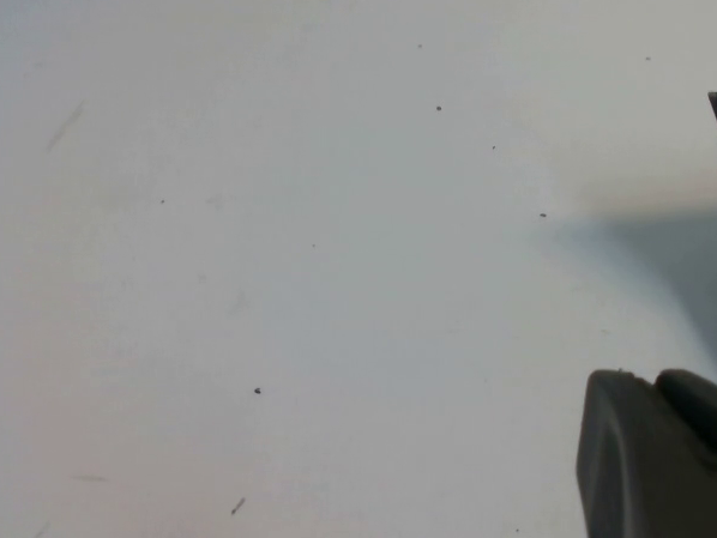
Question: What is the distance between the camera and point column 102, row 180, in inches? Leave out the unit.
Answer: 14.7

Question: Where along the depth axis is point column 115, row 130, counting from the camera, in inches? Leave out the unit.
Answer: 15.9

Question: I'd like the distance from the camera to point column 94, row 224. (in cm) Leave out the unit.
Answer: 35.1

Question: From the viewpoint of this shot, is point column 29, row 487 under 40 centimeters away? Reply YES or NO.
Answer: YES

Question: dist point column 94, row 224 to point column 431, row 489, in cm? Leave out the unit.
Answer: 21.1

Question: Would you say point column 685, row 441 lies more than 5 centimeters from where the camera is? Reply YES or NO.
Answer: YES

